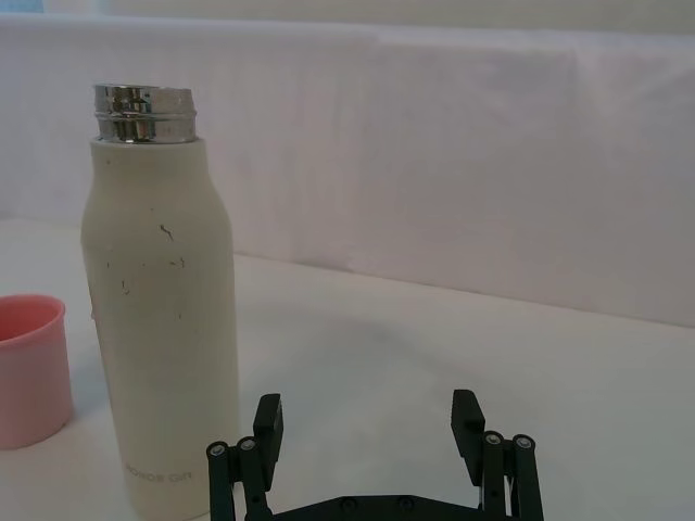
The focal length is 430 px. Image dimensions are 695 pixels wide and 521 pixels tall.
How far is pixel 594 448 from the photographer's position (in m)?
0.30

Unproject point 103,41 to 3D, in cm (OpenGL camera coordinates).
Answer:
(-31.4, 28.7, -53.8)

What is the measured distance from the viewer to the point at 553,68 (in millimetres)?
425

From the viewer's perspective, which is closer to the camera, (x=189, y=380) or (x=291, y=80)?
(x=189, y=380)

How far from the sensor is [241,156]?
0.55m

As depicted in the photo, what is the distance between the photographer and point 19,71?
0.58m

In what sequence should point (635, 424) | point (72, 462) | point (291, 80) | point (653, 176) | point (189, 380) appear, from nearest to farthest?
point (189, 380) < point (72, 462) < point (635, 424) < point (653, 176) < point (291, 80)

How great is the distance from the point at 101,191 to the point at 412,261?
414 mm

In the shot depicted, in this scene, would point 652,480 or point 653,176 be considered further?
point 653,176

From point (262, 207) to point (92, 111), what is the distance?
0.881 ft

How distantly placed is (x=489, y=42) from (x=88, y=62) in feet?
1.64

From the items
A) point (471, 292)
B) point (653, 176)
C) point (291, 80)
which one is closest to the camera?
point (653, 176)

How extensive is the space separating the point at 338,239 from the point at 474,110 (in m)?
0.23

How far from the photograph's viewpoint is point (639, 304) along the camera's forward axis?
49.5 centimetres

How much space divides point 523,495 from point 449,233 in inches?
16.23

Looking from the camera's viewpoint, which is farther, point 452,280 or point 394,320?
point 452,280

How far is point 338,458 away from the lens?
284 mm

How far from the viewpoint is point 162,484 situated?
22.6cm

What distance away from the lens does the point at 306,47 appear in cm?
47.9

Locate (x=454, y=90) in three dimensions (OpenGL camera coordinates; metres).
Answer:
(0.111, 0.190, -0.456)

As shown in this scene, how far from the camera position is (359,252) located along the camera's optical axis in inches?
22.19

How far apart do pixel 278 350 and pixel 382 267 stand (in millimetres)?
212

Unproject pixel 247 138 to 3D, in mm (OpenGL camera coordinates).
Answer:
(-131, 163, -539)
